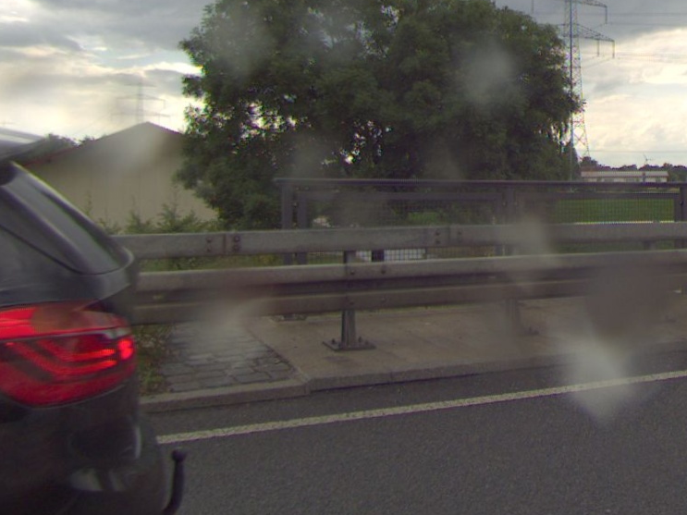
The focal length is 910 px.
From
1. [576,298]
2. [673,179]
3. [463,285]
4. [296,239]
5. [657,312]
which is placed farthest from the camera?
[673,179]

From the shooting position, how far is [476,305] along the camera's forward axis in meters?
7.94

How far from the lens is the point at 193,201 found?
8.30 ft

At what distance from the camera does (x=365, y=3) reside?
2682 centimetres

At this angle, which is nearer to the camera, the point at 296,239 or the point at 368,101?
the point at 296,239

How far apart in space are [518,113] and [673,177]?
58.6 ft

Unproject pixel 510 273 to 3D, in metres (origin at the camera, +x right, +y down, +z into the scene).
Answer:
(1.25, 0.12, 6.81)

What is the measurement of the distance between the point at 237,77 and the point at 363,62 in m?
3.55

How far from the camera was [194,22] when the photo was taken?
97.5 ft

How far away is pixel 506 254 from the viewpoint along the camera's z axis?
22.1 feet

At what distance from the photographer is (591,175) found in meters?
8.38

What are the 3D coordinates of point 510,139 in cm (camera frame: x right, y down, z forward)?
(484, -329, 2625)

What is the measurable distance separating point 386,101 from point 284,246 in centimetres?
2299

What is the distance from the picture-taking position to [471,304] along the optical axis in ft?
26.1

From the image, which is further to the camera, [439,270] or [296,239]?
[439,270]

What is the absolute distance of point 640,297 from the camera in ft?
24.9

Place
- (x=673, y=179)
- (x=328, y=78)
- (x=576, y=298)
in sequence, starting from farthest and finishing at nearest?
(x=328, y=78), (x=673, y=179), (x=576, y=298)

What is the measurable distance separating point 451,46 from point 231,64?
625 centimetres

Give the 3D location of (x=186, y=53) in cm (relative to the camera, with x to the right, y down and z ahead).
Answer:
(-471, -602, 2888)

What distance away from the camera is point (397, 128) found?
25.5 metres

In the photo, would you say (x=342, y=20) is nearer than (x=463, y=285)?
No

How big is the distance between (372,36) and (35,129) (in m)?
25.2

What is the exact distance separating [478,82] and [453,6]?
2.95 m
